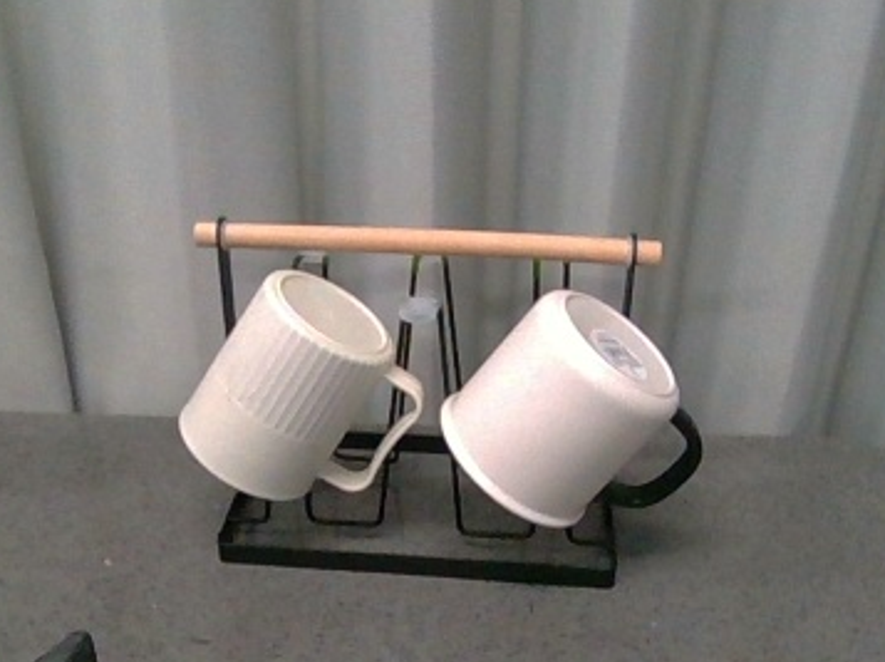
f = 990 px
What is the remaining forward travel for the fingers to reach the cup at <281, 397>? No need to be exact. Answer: Around 36 cm
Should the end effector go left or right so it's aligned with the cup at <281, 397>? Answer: Left
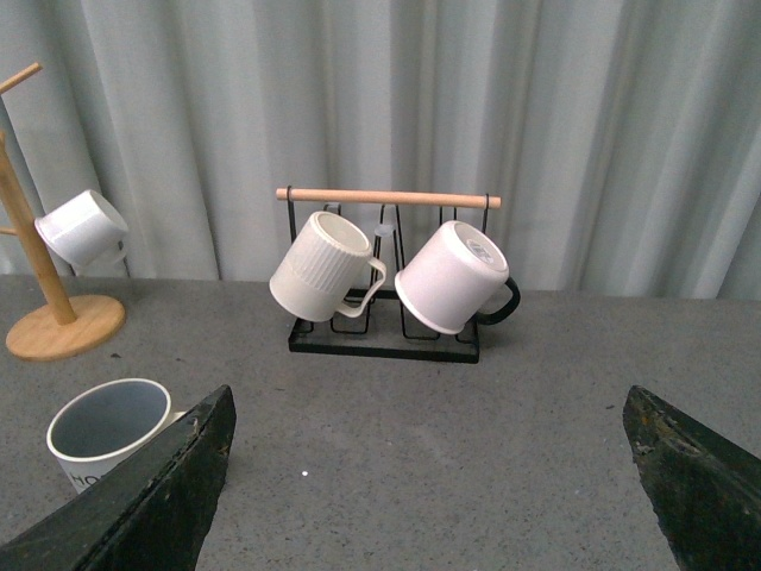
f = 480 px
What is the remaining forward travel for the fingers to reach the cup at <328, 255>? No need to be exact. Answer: Around 36 cm
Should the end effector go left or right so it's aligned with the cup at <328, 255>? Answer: Left
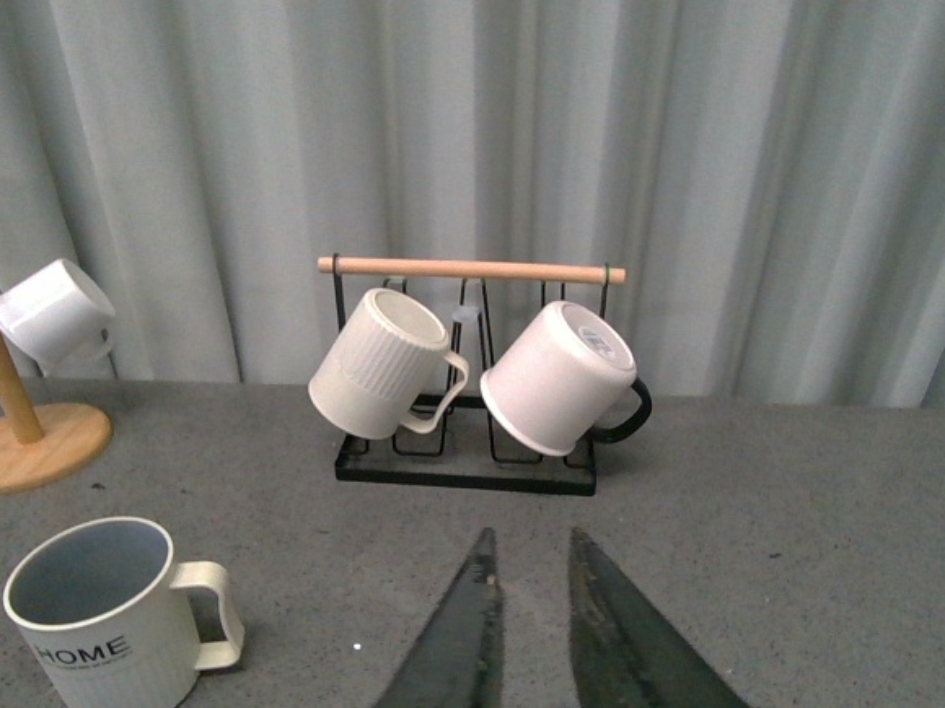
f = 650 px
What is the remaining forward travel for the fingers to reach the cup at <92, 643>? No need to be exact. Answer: Around 14 cm
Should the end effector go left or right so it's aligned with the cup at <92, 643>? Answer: Left
